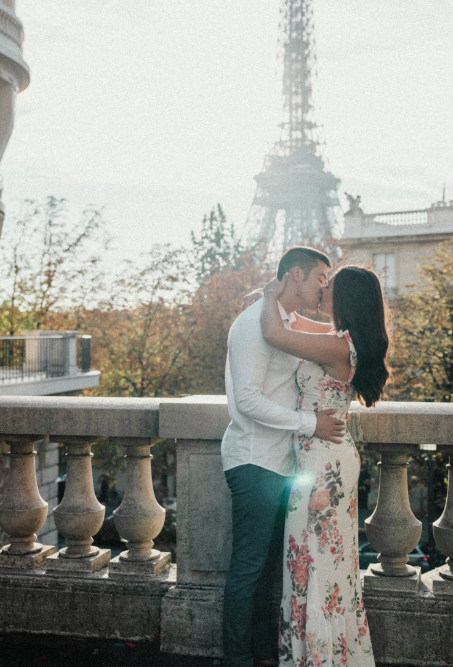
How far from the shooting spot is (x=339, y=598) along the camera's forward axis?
11.7 ft

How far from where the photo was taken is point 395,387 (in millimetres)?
25314

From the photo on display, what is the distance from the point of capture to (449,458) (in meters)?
3.94

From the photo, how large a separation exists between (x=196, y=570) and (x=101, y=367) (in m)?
28.8

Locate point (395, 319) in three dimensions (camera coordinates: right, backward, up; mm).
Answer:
(5857, -25632, 480)

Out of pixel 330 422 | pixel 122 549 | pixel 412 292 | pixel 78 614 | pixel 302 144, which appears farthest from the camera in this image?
pixel 302 144

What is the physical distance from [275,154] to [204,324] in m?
39.1

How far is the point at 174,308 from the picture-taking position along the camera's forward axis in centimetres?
2997

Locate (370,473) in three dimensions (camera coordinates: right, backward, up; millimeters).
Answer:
(4693, -24328, -4534)

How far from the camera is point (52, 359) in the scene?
23.7 meters

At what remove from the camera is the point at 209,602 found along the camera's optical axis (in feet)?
13.5

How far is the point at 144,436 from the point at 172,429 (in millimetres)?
221

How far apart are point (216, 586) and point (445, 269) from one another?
2226 centimetres

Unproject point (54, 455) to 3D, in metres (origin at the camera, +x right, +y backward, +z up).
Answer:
(-4.78, -21.03, -3.38)

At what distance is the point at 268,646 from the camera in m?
3.90

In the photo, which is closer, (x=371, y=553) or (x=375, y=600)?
(x=375, y=600)

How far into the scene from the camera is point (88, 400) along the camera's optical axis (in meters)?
4.47

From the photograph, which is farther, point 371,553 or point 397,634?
point 371,553

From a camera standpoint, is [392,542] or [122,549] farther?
[122,549]

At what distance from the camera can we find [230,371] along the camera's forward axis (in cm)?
369

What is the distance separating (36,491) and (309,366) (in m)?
2.01

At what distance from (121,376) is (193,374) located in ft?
10.9

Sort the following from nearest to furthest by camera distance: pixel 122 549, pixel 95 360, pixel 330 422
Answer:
1. pixel 330 422
2. pixel 122 549
3. pixel 95 360
